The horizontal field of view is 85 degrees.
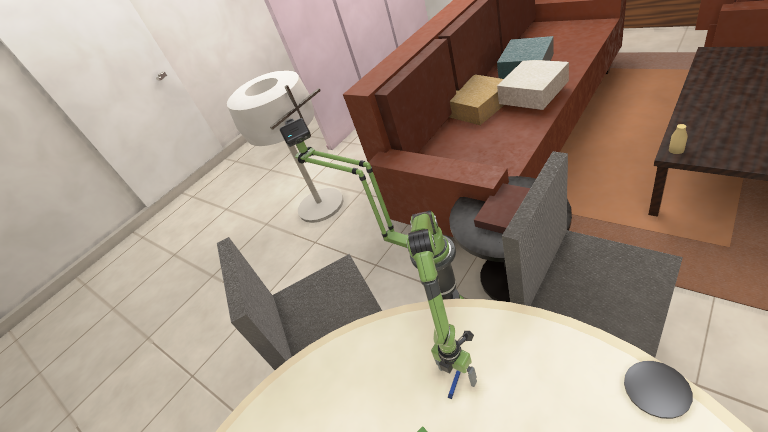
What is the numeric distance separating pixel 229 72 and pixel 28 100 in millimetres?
1818

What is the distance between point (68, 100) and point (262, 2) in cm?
228.3

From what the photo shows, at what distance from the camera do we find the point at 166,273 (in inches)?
135.19

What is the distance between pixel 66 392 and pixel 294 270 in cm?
168.3

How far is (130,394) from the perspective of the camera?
2630mm

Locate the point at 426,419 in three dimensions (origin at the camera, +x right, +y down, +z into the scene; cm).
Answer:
(12.9, 61.7, 126.6)

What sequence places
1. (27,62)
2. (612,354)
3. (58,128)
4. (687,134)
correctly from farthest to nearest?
(58,128)
(27,62)
(687,134)
(612,354)

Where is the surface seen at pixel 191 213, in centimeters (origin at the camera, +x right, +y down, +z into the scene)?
(-184.9, -2.4, 401.1)

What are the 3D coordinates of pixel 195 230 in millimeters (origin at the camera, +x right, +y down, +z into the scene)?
(-1706, 131, 3778)

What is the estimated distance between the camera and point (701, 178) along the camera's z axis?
8.571 feet

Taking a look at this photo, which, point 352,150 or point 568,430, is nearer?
point 568,430

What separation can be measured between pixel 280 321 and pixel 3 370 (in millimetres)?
2669

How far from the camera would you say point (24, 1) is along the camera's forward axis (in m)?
3.09

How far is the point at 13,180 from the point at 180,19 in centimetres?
203.1

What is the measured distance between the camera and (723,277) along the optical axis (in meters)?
2.12

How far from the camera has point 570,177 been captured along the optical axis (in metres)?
2.94

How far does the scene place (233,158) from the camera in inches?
181.53

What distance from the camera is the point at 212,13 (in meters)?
4.29

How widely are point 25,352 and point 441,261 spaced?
3528 millimetres

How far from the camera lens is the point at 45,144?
344.7 centimetres

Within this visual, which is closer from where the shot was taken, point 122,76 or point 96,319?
point 96,319

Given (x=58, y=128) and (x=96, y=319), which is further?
(x=58, y=128)

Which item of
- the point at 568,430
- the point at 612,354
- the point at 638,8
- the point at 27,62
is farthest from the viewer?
the point at 638,8
